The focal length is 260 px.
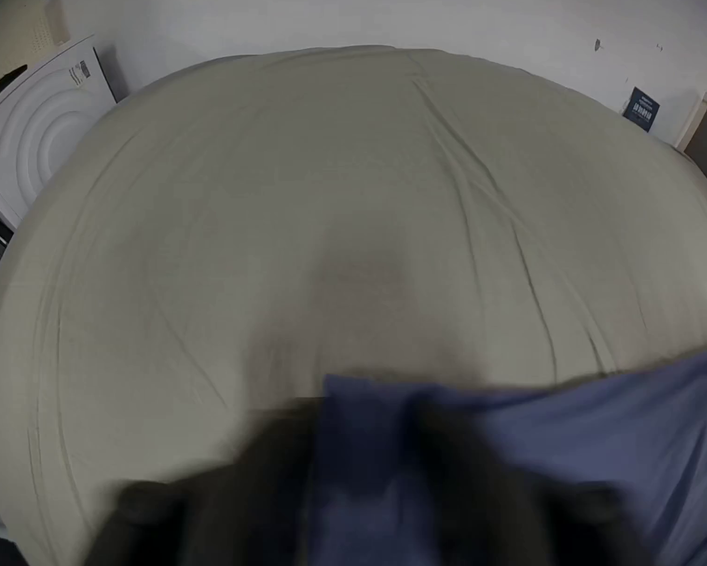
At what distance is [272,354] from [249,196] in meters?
0.11

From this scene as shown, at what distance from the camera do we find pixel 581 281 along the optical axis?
5.07 inches

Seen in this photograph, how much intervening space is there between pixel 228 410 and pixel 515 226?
0.20 metres

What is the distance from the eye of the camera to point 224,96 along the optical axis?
0.30 m

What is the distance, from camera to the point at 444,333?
120 millimetres

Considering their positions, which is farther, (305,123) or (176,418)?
(305,123)

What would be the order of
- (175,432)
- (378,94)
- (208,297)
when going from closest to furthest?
(175,432) → (208,297) → (378,94)

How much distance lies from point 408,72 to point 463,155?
25.3 centimetres

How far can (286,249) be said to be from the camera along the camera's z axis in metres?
0.15

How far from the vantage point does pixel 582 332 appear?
0.372 ft

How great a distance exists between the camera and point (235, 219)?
163mm

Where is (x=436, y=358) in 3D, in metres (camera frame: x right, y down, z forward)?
(0.038, 0.035, 0.115)

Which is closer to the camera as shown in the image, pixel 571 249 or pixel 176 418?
pixel 176 418

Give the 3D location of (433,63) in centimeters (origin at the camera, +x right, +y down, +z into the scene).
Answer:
(14.1, -40.5, 36.3)

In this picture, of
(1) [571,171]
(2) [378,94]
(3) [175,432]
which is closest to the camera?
(3) [175,432]

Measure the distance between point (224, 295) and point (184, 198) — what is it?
0.358 feet

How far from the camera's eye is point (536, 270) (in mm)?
134

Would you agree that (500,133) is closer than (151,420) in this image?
No

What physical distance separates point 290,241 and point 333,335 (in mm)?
63

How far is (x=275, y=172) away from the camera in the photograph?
185mm

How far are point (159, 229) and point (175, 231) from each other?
2.1cm

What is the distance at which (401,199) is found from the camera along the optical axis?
16.3 cm

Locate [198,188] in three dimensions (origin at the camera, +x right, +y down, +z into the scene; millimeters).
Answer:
(-127, -77, 185)
